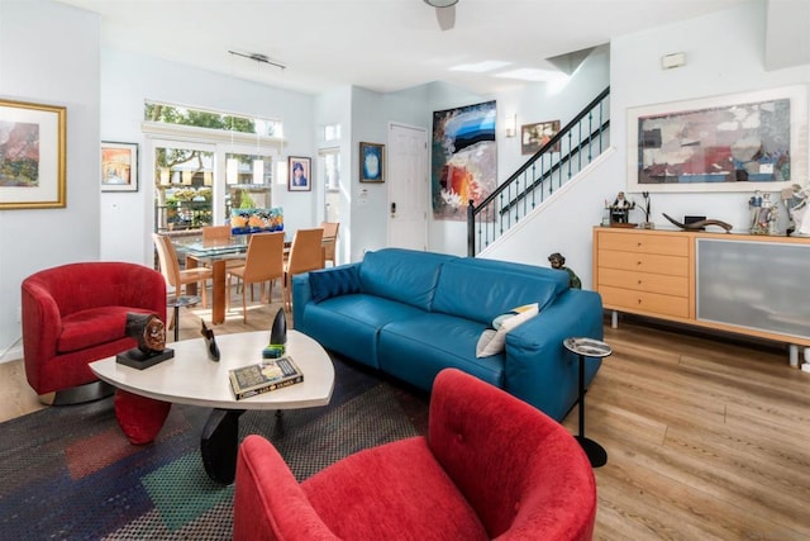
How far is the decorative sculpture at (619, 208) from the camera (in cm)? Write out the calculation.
Endpoints: (621, 191), (621, 225)
Real size: about 32.7 cm
Size in the image = 225 - 191 = 34 px
Focal length: about 430 px
Distance from the camera = focal length * real size / size in the image = 430 * 32.7 / 34 = 413.6 cm
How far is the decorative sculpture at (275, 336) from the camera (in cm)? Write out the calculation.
Endpoints: (283, 308), (266, 359)
Real size: about 30.4 cm
Size in the image = sqrt((283 - 266)^2 + (359 - 308)^2) = 54 px
Distance from the camera = focal length * real size / size in the image = 430 * 30.4 / 54 = 242.1 cm
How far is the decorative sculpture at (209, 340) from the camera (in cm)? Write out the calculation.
Endpoints: (202, 319), (217, 361)
Real size: about 23.9 cm
Size in the image = sqrt((217 - 202)^2 + (361 - 319)^2) = 45 px
Distance from the camera = focal length * real size / size in the image = 430 * 23.9 / 45 = 228.4 cm
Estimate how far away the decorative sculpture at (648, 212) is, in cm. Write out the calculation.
Endpoints: (646, 191), (649, 229)
Real size: about 37.2 cm
Size in the image = sqrt((649 - 646)^2 + (229 - 191)^2) = 38 px
Distance from the camera = focal length * real size / size in the image = 430 * 37.2 / 38 = 420.9 cm
